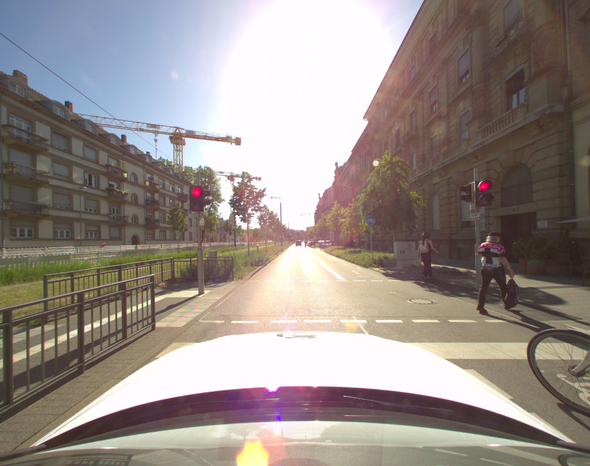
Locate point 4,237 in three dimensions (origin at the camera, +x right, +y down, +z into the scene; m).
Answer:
(-24.81, 0.43, 20.36)

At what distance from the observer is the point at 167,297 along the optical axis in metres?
6.56

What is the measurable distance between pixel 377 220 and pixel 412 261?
12.3ft

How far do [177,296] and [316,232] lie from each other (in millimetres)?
60829

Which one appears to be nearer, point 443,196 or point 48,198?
point 443,196

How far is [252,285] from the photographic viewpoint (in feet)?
27.8

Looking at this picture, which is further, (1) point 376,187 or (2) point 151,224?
(2) point 151,224

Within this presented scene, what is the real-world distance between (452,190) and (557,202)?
7136 mm

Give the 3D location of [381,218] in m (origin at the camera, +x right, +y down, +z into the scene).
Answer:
(5.27, -0.83, 14.70)

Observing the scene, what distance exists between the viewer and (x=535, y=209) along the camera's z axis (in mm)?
10815

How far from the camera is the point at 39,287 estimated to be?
9197 mm

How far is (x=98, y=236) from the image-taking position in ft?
99.0

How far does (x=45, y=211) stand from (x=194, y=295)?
92.2 ft

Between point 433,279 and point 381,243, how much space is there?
2141 cm

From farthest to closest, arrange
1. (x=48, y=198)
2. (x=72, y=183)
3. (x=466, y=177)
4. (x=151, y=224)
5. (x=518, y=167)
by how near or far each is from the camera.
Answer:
(x=151, y=224) > (x=72, y=183) > (x=48, y=198) > (x=466, y=177) > (x=518, y=167)

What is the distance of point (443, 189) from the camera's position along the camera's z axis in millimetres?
17204

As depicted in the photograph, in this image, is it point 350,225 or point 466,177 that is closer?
point 466,177

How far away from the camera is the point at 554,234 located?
969cm

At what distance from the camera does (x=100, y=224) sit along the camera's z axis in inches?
1204

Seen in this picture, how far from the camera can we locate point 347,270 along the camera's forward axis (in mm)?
12886

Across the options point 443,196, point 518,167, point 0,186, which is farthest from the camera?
point 0,186

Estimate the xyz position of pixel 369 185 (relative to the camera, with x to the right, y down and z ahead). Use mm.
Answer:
(5017, -3128, 16334)

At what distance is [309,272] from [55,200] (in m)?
29.4
